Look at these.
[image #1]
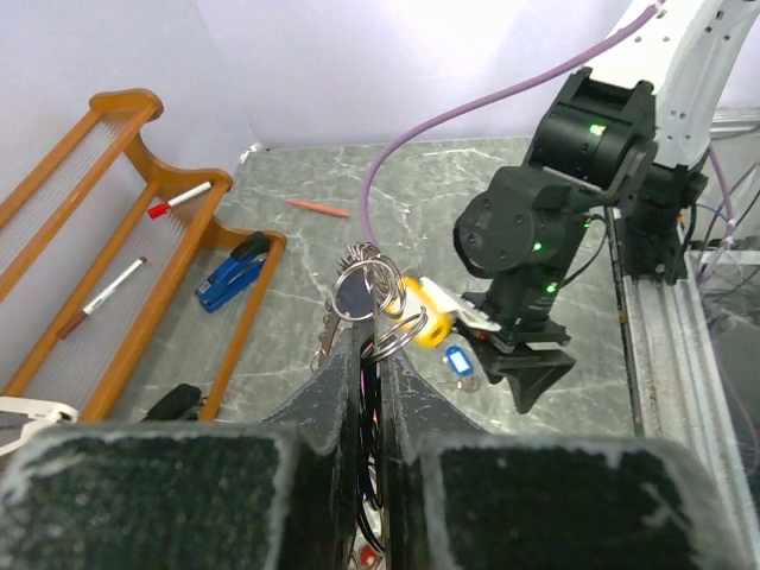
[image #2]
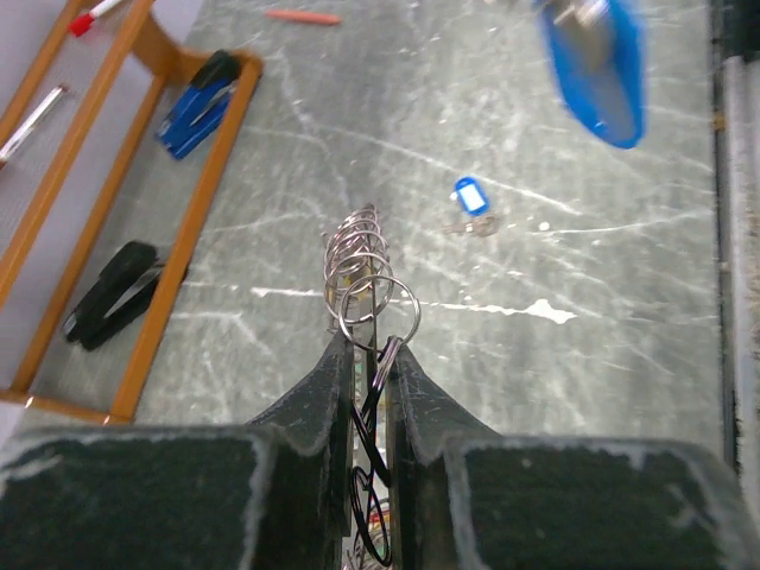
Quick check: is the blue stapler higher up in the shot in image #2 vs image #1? yes
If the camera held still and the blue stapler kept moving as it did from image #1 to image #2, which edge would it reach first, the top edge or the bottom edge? the top edge
